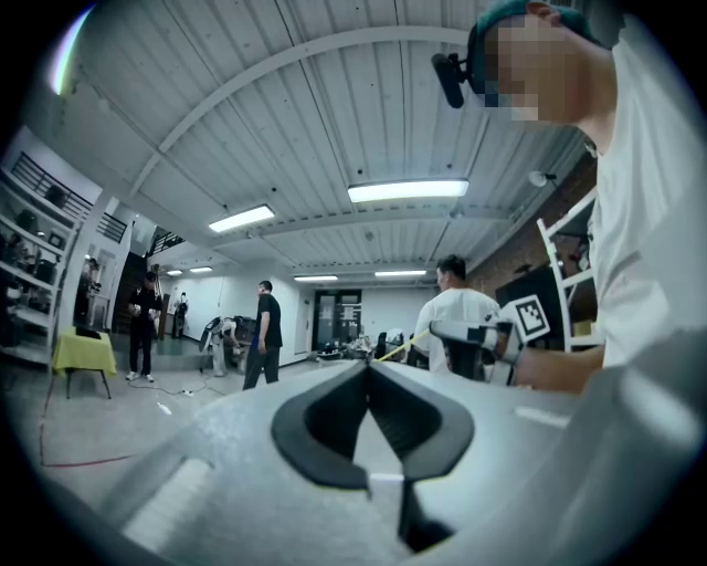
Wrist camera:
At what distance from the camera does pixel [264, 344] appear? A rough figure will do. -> About 159 cm
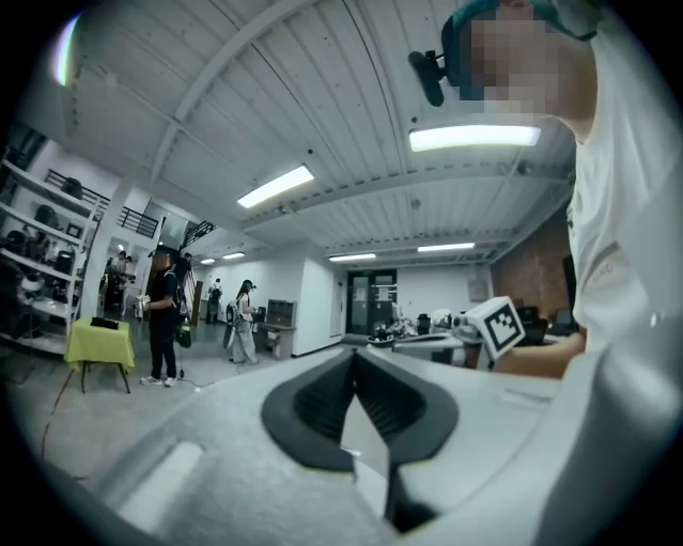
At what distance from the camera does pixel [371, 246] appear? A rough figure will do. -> About 418 cm
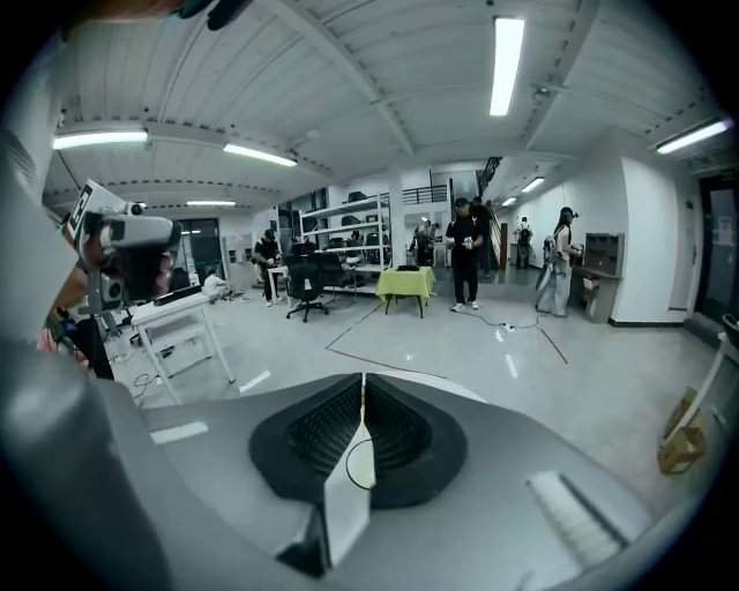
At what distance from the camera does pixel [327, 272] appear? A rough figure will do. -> About 295 cm
